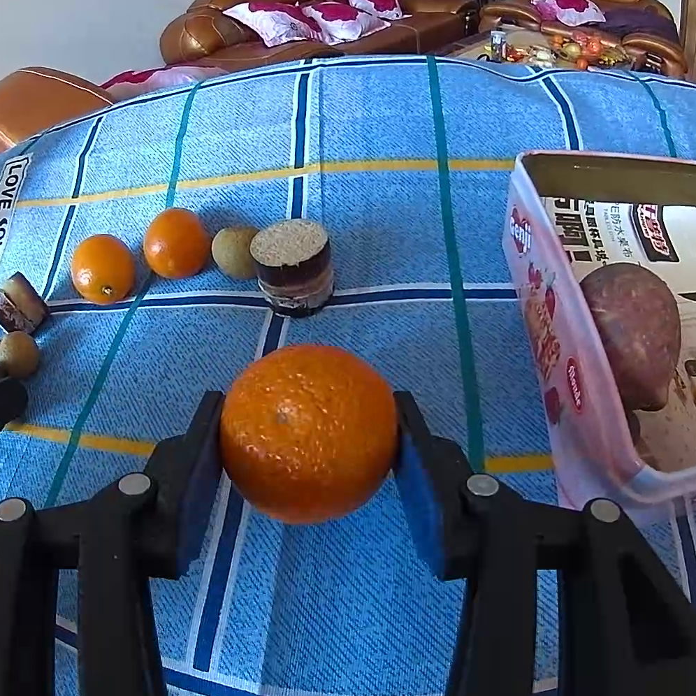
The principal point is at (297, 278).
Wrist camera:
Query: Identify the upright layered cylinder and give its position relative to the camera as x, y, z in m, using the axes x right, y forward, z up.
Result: (-0.003, 0.167, 0.009)
